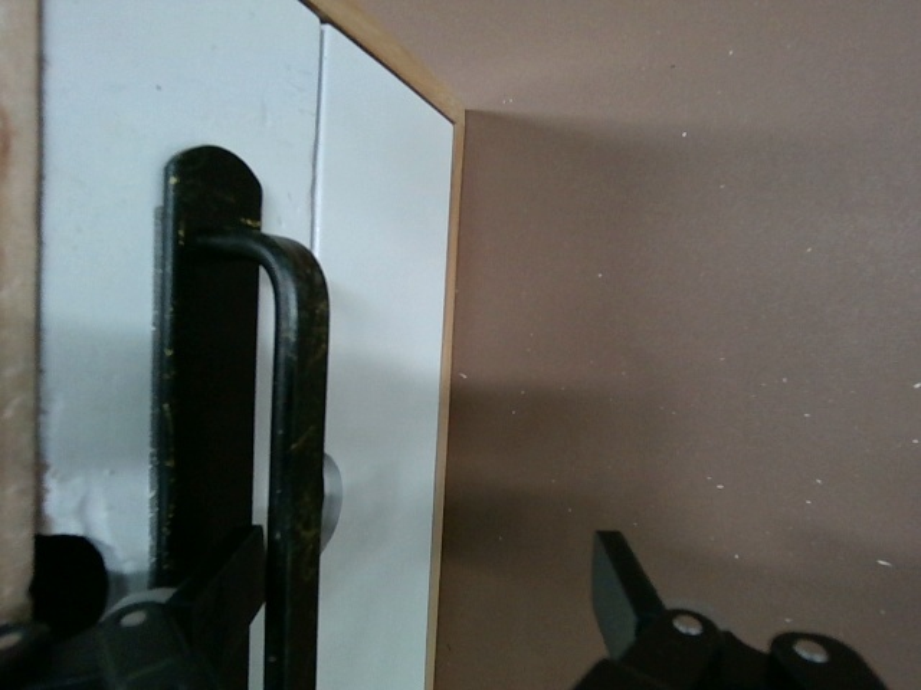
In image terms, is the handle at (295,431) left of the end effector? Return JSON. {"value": true}
